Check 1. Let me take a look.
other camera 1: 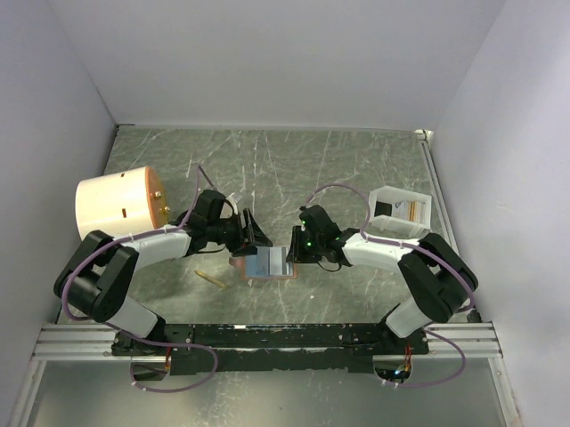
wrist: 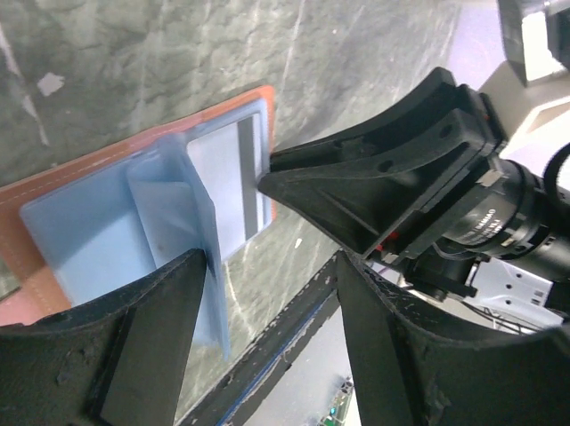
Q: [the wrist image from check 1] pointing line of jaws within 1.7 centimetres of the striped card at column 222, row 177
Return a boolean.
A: False
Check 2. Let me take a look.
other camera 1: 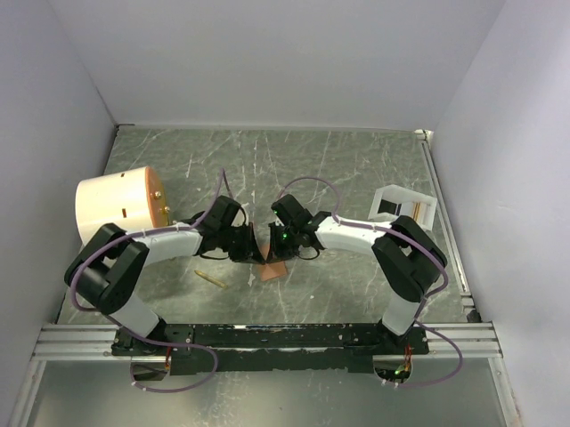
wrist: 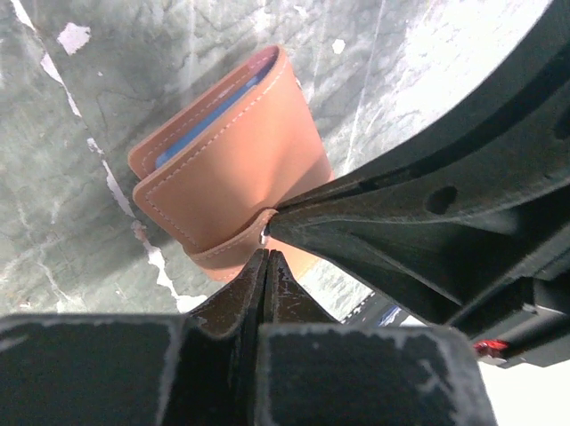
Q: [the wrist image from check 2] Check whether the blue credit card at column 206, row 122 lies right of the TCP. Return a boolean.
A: False
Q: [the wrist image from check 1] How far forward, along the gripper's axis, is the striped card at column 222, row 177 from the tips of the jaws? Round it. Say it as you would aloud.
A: Six centimetres
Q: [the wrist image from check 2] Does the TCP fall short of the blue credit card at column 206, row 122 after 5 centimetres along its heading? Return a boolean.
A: False
